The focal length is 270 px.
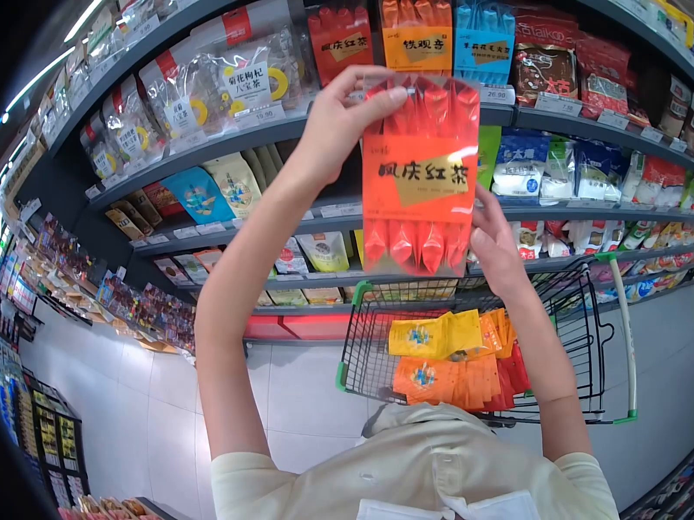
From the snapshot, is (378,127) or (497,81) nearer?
(378,127)

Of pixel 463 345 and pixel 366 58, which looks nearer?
pixel 366 58

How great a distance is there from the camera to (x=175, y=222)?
77.7cm

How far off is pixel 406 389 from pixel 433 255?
2.456 ft

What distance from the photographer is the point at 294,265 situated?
0.870 m

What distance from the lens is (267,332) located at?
1.566 metres

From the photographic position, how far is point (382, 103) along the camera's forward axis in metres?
0.188

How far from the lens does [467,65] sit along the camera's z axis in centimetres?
30.5

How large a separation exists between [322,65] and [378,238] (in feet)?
1.151

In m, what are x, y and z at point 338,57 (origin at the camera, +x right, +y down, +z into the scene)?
(-0.028, -0.349, 0.364)

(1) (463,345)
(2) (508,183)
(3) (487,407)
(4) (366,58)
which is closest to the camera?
(4) (366,58)

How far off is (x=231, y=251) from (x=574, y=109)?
1.962ft

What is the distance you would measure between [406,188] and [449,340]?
2.545ft

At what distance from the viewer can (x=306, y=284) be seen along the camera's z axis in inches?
37.04

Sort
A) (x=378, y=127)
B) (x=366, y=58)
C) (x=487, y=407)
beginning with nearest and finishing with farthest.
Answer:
(x=378, y=127)
(x=366, y=58)
(x=487, y=407)

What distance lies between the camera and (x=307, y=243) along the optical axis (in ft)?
2.602

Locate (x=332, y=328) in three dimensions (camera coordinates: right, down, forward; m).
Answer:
(-0.071, 0.304, 1.167)

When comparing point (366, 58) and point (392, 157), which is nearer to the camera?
point (392, 157)

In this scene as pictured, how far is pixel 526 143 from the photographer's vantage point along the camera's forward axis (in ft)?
1.490

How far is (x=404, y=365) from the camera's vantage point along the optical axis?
877 mm

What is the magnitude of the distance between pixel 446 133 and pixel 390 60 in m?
0.224

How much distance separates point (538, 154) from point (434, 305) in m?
0.634

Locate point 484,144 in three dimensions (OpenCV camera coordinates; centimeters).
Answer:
(27.7, -24.4, 46.4)
